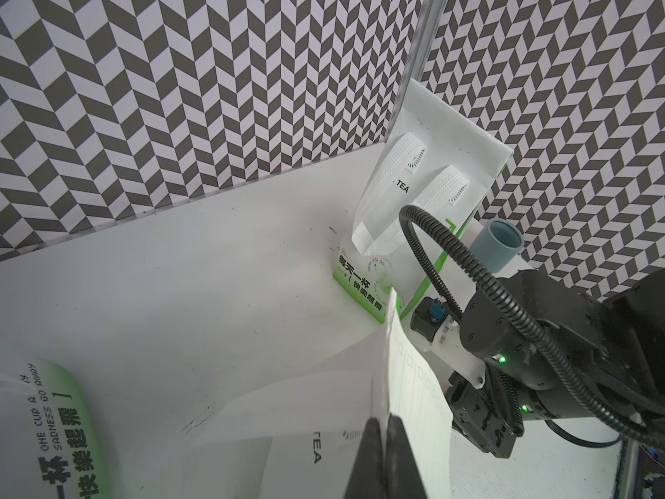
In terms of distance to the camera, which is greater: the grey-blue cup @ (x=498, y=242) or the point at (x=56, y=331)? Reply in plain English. The grey-blue cup @ (x=498, y=242) lies farther out.
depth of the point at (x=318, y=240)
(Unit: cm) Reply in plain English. It's roughly 48.5 centimeters from the lens.
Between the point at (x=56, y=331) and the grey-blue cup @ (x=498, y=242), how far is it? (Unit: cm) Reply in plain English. They're about 59.4 centimeters apart.
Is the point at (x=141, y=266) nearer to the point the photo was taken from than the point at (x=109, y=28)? No.
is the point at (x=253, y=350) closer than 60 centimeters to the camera Yes.
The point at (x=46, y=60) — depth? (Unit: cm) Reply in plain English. That's 32.2 centimeters.
